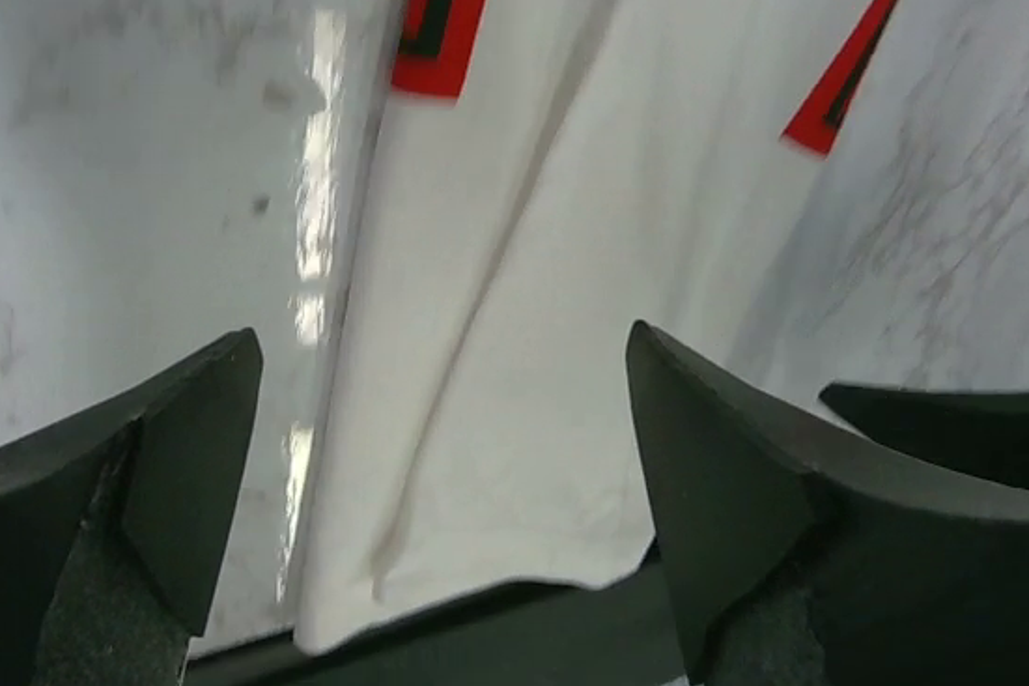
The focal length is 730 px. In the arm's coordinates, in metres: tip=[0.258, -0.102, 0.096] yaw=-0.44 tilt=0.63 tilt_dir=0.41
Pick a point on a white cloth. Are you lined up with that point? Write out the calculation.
White cloth: at (609, 182)
Where the gripper would land if lowered vertically: (311, 201)
Gap right in the picture ~ 0.115 m
Gap up in the picture ~ -0.011 m (measured parallel to the ground, though from here the point appears above the landing spot)
Picture right, in the arm's axes = (cos(yaw), sin(yaw)) = (cos(-0.44), sin(-0.44)) = (0.905, -0.426)
Picture up, in the arm's axes = (-sin(yaw), cos(yaw)) = (0.426, 0.905)
Move = gap right * picture right + gap up * picture up = 0.115 * (0.905, -0.426) + (-0.011) * (0.426, 0.905) = (0.099, -0.059) m
New position = tip + move = (0.258, -0.102) + (0.099, -0.059) = (0.357, -0.161) m
Distance to move = sqrt(0.099**2 + (-0.059)**2) = 0.115 m
Lined up (within 0.02 m)? 0.115 >= 0.02, so no
